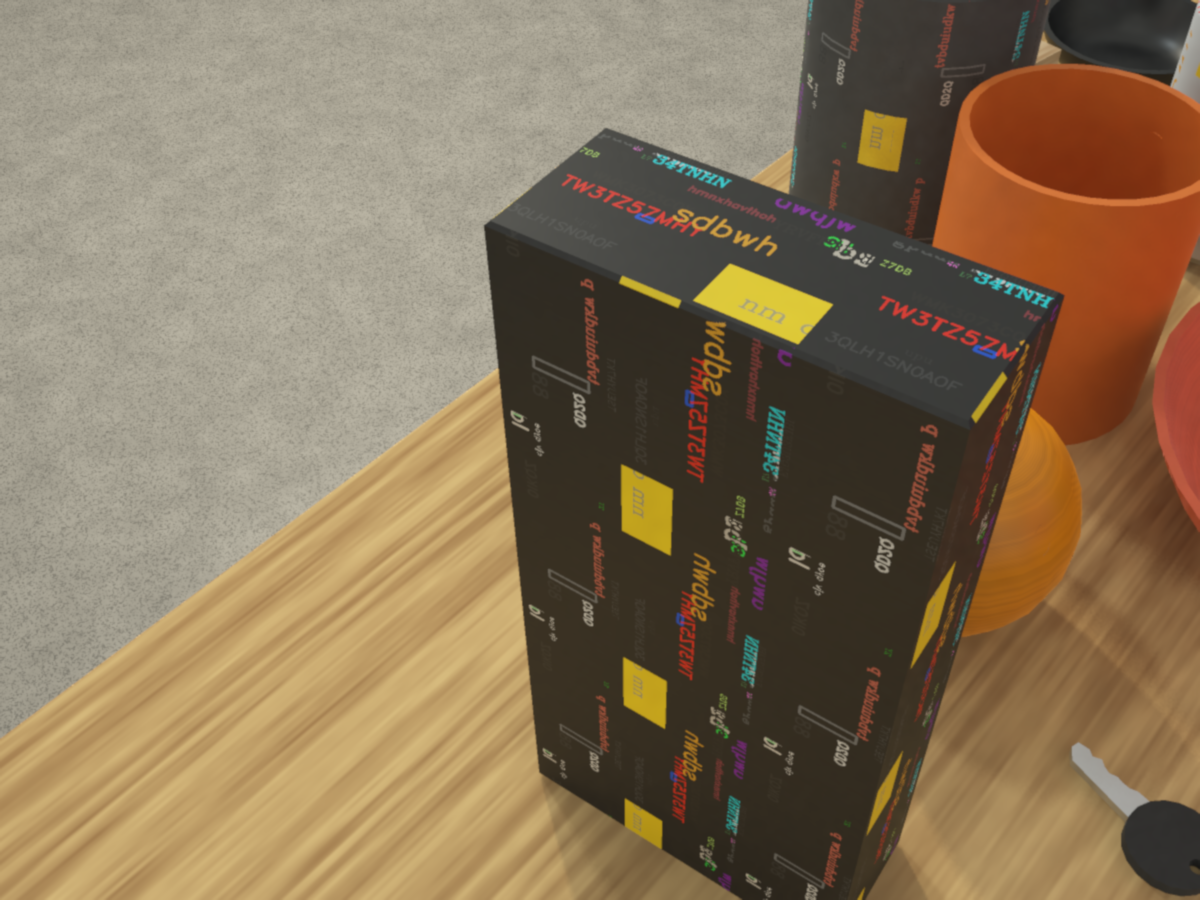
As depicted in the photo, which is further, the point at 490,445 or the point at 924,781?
the point at 490,445

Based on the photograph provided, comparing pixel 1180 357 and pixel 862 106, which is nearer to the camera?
pixel 1180 357

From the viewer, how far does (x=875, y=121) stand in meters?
0.435

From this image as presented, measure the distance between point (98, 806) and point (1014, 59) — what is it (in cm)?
35.4

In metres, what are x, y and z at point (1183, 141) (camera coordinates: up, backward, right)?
(0.094, -0.396, 0.177)

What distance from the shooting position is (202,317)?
186.0 centimetres

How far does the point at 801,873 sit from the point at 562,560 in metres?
0.092

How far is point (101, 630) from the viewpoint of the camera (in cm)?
147.8

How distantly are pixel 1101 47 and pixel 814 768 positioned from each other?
0.451 m

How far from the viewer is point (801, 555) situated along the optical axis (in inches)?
8.68

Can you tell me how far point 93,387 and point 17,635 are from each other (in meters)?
0.412

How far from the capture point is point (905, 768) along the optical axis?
0.276 meters

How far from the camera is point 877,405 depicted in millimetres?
189

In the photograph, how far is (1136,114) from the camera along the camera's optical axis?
0.407 metres

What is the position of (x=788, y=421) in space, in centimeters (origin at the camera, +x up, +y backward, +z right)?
(0.4, -20.2, 2.9)

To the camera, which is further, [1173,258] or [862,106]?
[862,106]

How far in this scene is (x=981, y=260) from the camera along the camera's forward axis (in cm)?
38.8

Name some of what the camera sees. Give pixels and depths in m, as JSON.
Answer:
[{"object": "key", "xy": [1148, 829], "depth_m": 0.325}, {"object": "mug", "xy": [1075, 235], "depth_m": 0.364}]
